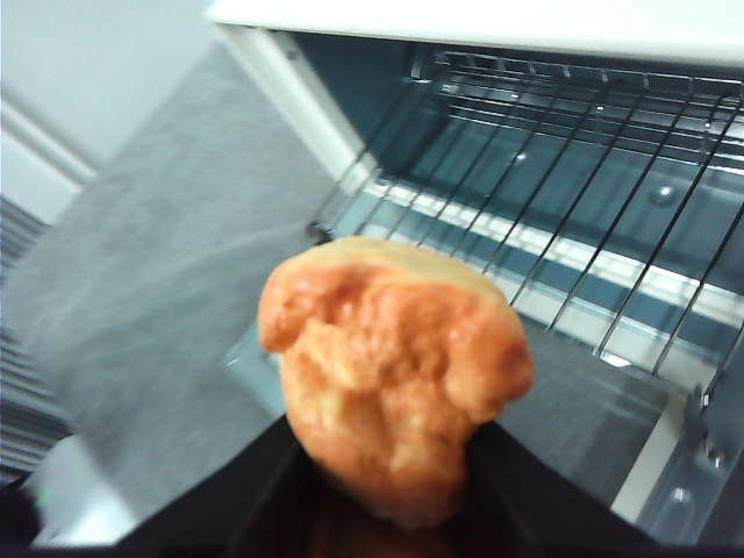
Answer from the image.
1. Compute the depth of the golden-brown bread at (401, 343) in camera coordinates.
0.083 m
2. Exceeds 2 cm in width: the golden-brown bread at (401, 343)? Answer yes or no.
yes
